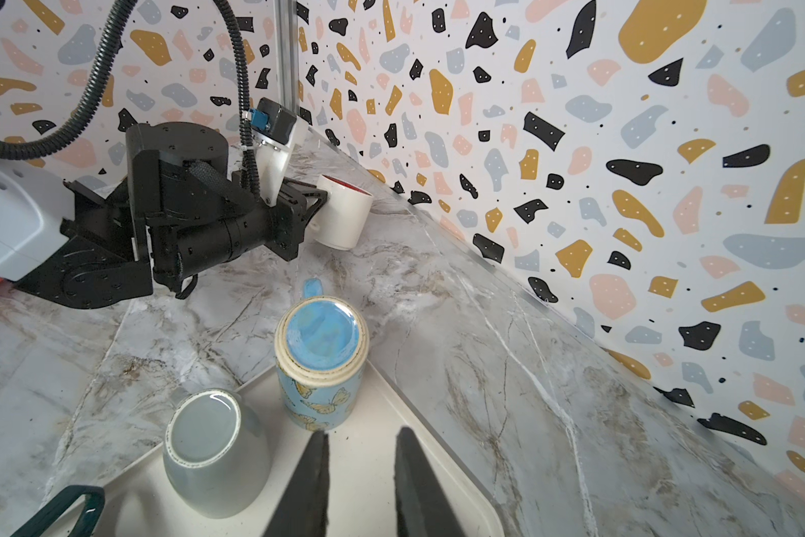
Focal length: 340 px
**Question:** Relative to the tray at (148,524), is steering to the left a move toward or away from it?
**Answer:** toward

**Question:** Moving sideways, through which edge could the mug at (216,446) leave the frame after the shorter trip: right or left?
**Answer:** left

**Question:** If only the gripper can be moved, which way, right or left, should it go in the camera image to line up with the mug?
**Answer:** left

